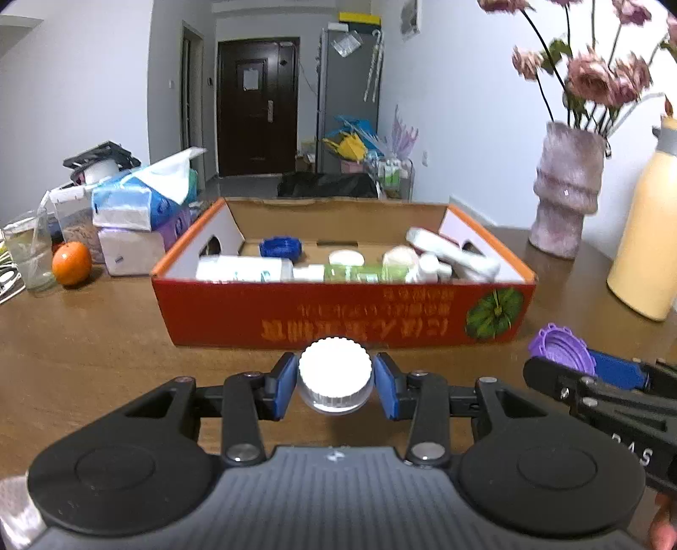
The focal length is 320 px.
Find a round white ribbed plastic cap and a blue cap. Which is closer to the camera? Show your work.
Round white ribbed plastic cap: at (335, 373), depth ≈ 14.1 cm
Blue cap: at (280, 248), depth ≈ 39.4 cm
Comparison: 14.1 < 39.4
Closer: round white ribbed plastic cap
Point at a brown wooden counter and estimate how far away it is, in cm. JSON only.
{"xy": [85, 339], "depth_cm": 24.3}
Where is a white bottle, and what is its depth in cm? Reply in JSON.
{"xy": [243, 269], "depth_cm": 25.7}
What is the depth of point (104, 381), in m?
0.20
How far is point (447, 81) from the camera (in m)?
1.32
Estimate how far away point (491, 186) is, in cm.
110.5
